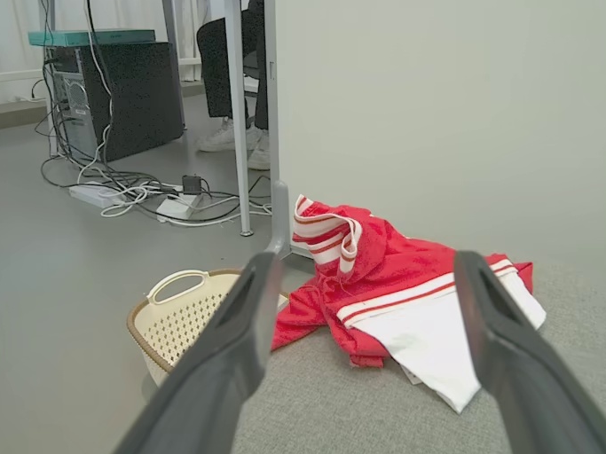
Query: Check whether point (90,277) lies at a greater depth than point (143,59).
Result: No
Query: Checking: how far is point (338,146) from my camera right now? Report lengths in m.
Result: 0.92
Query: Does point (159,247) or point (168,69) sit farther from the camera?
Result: point (168,69)
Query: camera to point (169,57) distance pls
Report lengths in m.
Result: 2.17
